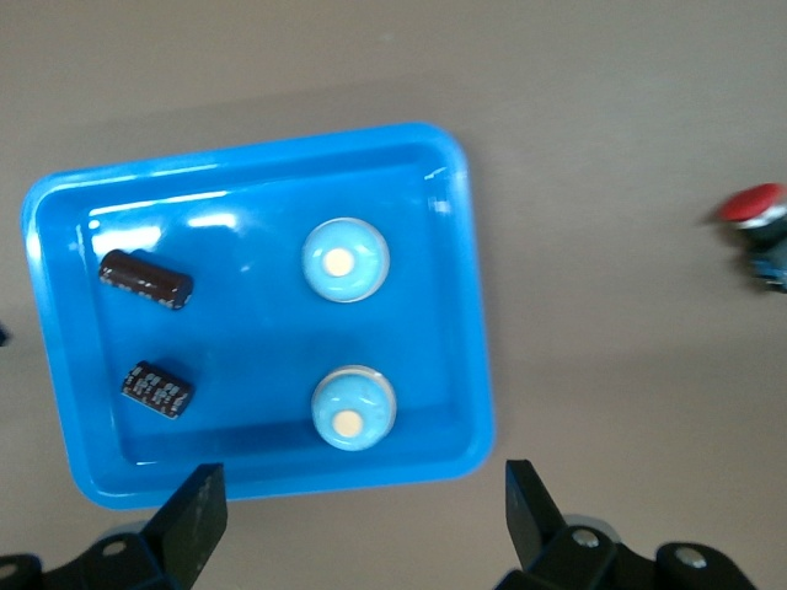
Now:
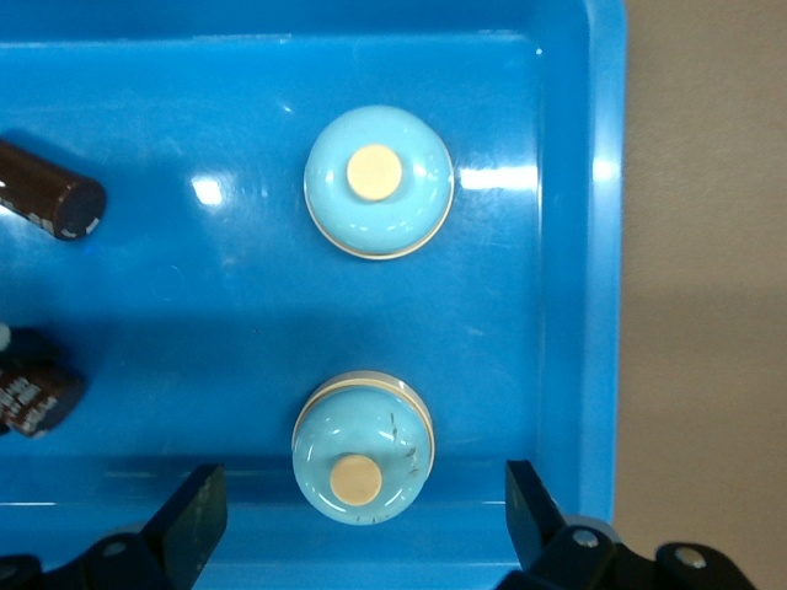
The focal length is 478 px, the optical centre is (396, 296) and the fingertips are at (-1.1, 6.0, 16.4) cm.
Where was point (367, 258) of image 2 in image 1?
[345, 300]
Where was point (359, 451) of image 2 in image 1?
[348, 409]
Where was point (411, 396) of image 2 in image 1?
[377, 376]
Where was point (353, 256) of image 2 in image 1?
[337, 299]
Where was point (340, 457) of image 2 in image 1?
[337, 413]
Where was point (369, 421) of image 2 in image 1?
[352, 392]
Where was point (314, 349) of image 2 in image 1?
[319, 355]
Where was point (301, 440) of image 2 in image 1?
[316, 405]
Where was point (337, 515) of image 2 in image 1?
[340, 445]
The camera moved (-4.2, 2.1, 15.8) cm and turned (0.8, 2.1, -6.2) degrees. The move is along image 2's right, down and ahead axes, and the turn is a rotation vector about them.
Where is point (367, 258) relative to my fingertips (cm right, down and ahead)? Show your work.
Same point in image 1: (345, 300)
Lens distortion: small
With the camera's turn undone = (345, 300) rotated by (-0.8, -2.1, 6.2) degrees = (327, 300)
Shift in y = 300 - 258 = 42 px
Pixels from centre = 300 - 296 = 4 px
Depth = (focal length * move down - pixels from centre * move ahead) / shift = (478 * 2.1 - 4 * 15.8) / 42 = (1003.8 - 63.2) / 42 = 940.6 / 42 = 22.4 cm
Right of the camera = (x - centre x) * depth / focal length = (367 - 396) * 22.4 / 478 = -1.4 cm
Down from the camera = (y - centre y) * depth / focal length = (258 - 296) * 22.4 / 478 = -1.8 cm
Offset = (right, down, depth) - fingertips = (-1.4, -1.8, 22.4) - (-1.1, 6.0, 16.4) = (-0.3, -7.8, 6.0) cm
Would the fingertips close on that exact spot? no
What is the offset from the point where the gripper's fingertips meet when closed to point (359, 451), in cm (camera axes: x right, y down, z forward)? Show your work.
Same point in image 1: (348, 409)
Lens distortion: small
With the camera's turn undone = (348, 409) rotated by (-0.8, -2.1, 6.2) degrees = (318, 410)
Shift in x = 318 - 359 = -41 px
Pixels from centre = 318 - 396 = -78 px
Depth = (focal length * move right - pixels from centre * move ahead) / shift = (478 * (-4.2) - (-78) * 15.8) / (-41) = (-2007.6 - (-1232.4)) / (-41) = -775.2 / (-41) = 18.9 cm
Right of the camera = (x - centre x) * depth / focal length = (359 - 396) * 18.9 / 478 = -1.5 cm
Down from the camera = (y - centre y) * depth / focal length = (451 - 296) * 18.9 / 478 = 6.1 cm
Offset = (right, down, depth) - fingertips = (-1.5, 6.1, 18.9) - (-1.1, 6.0, 16.4) = (-0.4, 0.1, 2.5) cm
Would the fingertips close on that exact spot? no
